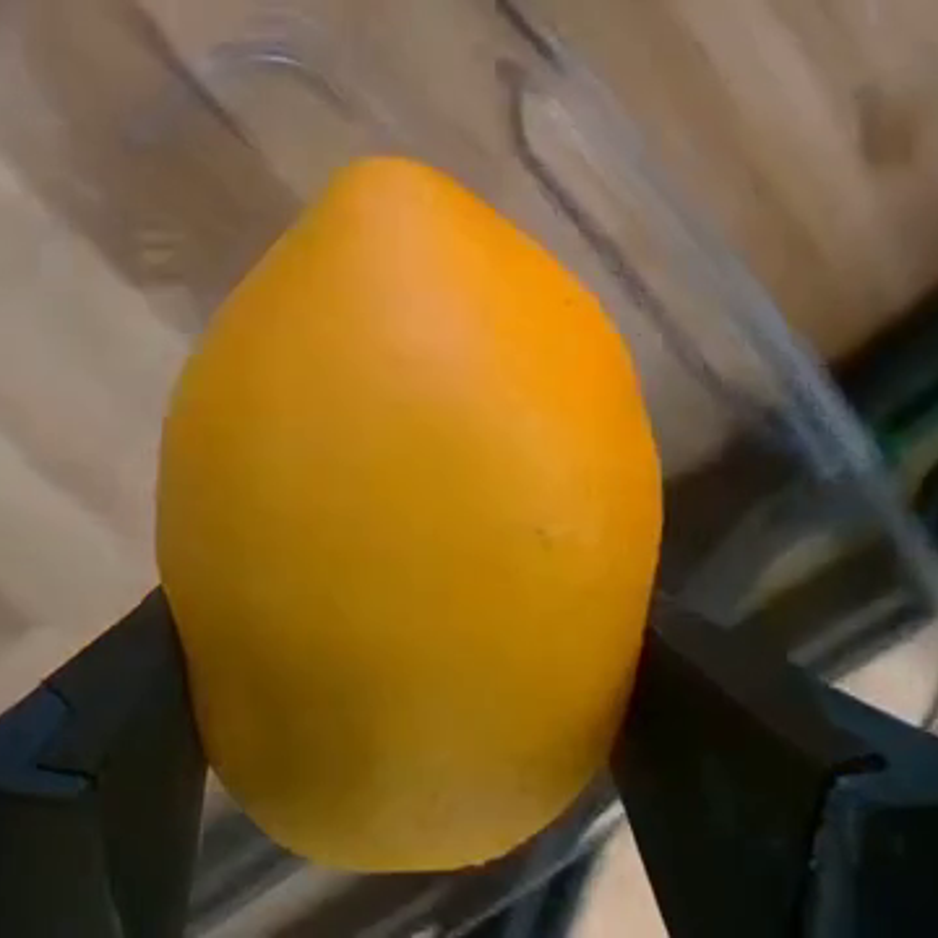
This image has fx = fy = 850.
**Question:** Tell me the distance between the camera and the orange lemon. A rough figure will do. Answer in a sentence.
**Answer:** It's 73 millimeters away.

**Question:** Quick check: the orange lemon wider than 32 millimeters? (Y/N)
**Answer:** Y.

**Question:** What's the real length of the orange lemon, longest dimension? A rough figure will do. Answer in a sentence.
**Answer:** It's 74 millimeters long.

